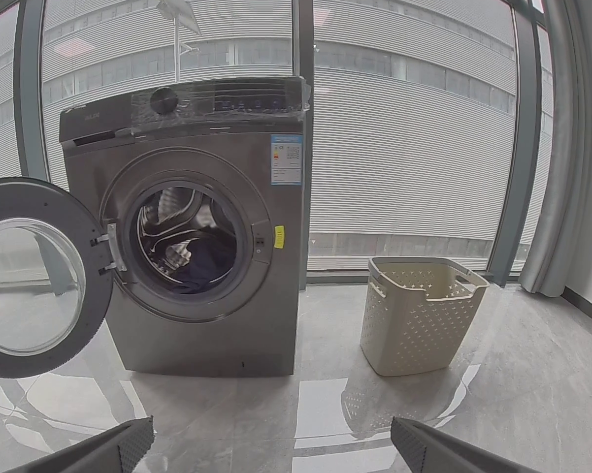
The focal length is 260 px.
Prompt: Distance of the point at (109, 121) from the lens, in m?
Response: About 0.477 m

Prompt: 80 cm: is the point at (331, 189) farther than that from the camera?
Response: Yes

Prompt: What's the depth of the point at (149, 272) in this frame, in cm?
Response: About 62.7 cm

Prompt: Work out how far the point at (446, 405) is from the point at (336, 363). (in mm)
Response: About 404 mm

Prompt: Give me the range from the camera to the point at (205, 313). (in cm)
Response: About 64.9 cm

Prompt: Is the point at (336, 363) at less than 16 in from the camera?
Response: No

